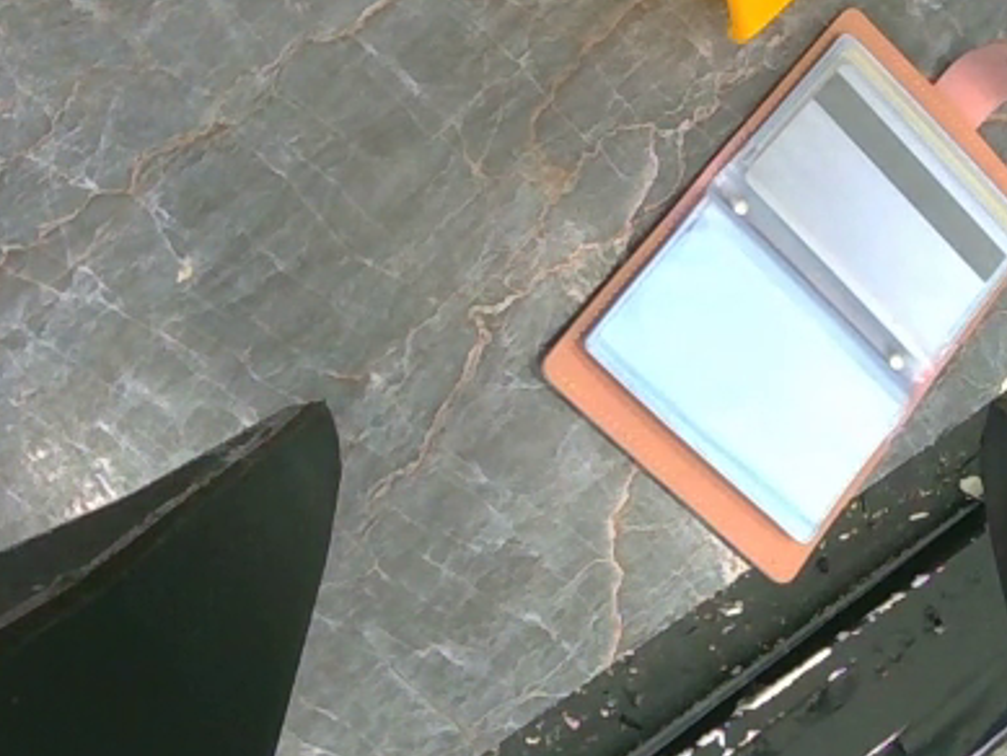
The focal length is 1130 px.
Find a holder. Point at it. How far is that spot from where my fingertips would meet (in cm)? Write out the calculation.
Where the fingertips would meet: pixel (657, 431), depth ~ 14.9 cm
Holder: pixel (801, 288), depth ~ 35.2 cm
Forward = object depth - fingertip depth = 35.2 - 14.9 = 20.3 cm
Right of the fingertips ~ 4.2 cm
Down from the fingertips ~ -2.0 cm
Distance = sqrt(forward**2 + right**2 + down**2) = sqrt(20.3**2 + 4.2**2 + (-2.0)**2) = 20.8 cm
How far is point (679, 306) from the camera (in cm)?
33.8
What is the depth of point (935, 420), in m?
0.377
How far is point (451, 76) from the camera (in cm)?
32.7
